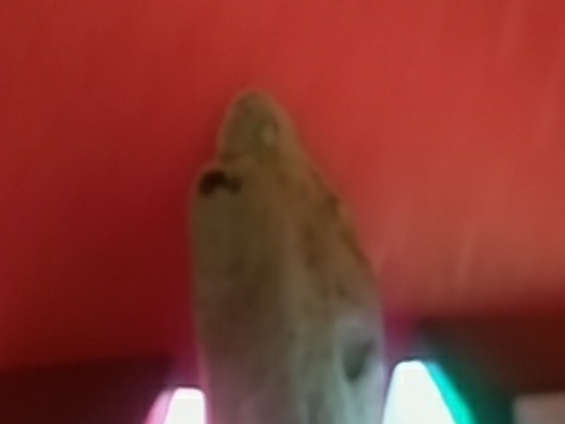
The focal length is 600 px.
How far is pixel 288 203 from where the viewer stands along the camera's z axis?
0.063 meters

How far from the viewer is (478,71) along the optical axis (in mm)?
73

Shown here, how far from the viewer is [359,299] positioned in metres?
0.064

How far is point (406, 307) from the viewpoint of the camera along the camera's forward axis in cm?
7.1

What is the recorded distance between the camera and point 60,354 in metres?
0.071

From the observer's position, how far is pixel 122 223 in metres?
0.072

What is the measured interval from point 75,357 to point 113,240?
0.047ft

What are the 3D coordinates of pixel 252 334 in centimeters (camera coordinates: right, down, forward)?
(-0.3, 1.2, 6.2)

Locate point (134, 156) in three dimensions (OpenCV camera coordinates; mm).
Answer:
(-18, -7, 73)

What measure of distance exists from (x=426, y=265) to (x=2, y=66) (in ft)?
0.189

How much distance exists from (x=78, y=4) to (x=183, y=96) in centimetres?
1.8

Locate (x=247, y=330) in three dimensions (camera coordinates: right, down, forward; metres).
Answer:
(-0.004, 0.012, 0.062)

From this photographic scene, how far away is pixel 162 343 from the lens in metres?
0.070

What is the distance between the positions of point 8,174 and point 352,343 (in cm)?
4.6

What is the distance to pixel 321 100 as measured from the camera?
0.239 feet

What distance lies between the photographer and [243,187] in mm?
63
